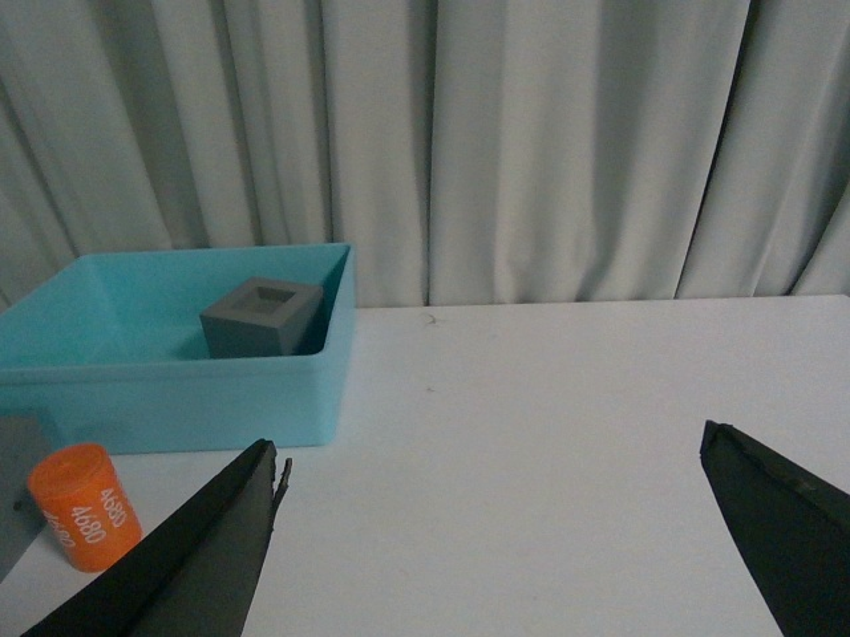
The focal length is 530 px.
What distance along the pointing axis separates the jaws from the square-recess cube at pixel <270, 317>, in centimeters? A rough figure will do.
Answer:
36
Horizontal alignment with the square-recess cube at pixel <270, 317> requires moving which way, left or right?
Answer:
left
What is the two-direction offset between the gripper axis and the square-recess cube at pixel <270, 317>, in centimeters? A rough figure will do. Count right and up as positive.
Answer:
-16, -18
